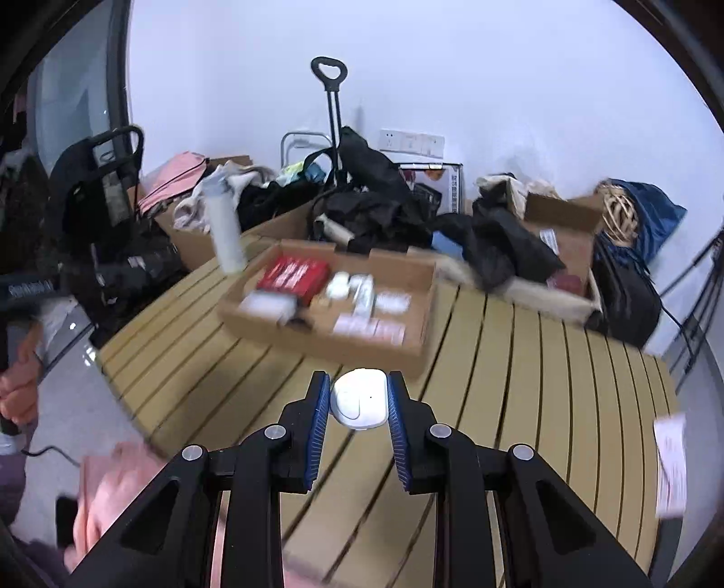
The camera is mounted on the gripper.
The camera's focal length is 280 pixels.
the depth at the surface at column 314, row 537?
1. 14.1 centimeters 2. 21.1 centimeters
2. 21.1 centimeters
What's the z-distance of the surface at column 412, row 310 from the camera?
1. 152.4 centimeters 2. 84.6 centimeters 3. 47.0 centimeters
3. 47.0 centimeters
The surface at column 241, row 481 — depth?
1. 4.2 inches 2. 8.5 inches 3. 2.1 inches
3. 2.1 inches
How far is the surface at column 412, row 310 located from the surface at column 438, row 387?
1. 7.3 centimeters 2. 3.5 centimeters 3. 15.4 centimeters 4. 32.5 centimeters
3. 15.4 centimeters
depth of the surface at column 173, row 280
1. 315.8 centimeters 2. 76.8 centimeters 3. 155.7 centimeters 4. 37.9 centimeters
2. 76.8 centimeters
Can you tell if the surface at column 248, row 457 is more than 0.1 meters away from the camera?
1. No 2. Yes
1. No
